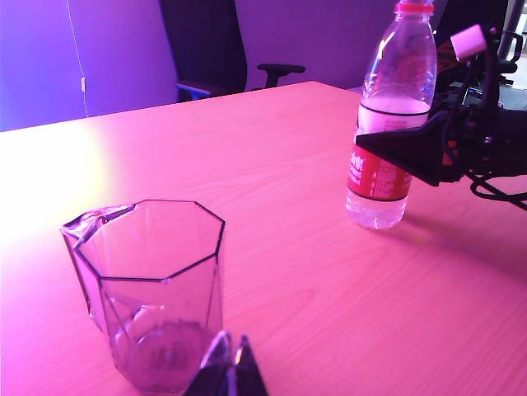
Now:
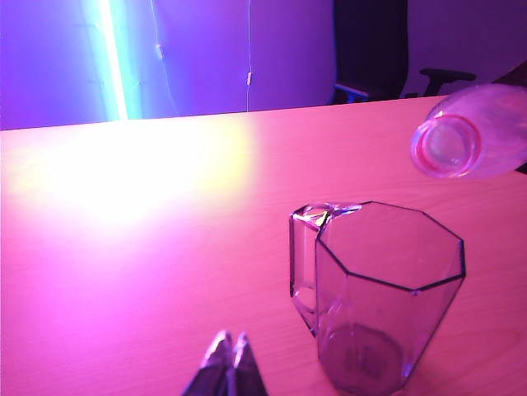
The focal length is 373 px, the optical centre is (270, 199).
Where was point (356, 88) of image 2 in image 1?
[197, 87]
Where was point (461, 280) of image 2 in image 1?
[215, 258]
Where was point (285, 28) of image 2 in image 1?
[114, 28]
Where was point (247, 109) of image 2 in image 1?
[87, 114]
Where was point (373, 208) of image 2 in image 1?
[150, 206]
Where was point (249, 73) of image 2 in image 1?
[83, 79]
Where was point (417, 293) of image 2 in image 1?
[167, 281]
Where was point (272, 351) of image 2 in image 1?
[75, 374]
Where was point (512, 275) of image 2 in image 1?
[312, 241]
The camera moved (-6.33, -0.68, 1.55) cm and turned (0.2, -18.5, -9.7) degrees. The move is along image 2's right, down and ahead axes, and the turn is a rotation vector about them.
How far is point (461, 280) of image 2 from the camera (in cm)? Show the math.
In image 1: (215, 258)
Lens distortion: small
Without the rotation = (215, 258) rotated by (-0.2, 18.5, 9.7) degrees = (327, 260)
Parallax in x = 327 − 461 = -134 px
Pixels from centre = 327 − 270 = 57 px
Depth = (focal length × move right − pixels from centre × move ahead) / parallax = (373 × (-6.33) − 57 × 1.55) / (-134) = (-2361.09 − 88.35) / (-134) = -2449.44 / (-134) = 18.3 cm
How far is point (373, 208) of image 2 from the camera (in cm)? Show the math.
In image 1: (150, 206)
Lens distortion: small
Without the rotation = (150, 206) rotated by (-0.2, 18.5, 9.7) degrees = (274, 198)
Parallax in x = 274 − 373 = -99 px
Pixels from centre = 274 − 270 = 4 px
Depth = (focal length × move right − pixels from centre × move ahead) / parallax = (373 × (-6.33) − 4 × 1.55) / (-99) = (-2361.09 − 6.2) / (-99) = -2367.29 / (-99) = 23.9 cm
